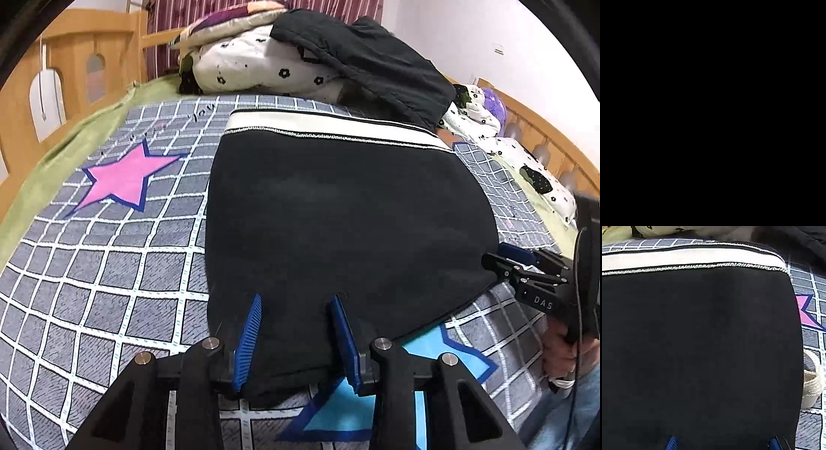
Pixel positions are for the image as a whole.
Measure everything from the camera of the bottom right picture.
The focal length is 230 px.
| the pants at [646, 354] depth value | 15.3 cm |
| far object the spot at [813, 358] vs the white woven strap at [813, 380] | the spot at [813, 358] |
| distance from camera to the spot at [688, 366] | 14.3 cm |
| est. distance the pants at [646, 354] to the white woven strap at [813, 380] | 11.9 cm |
| nearer item, the spot at [646, 410] vs the spot at [691, 307] | the spot at [646, 410] |
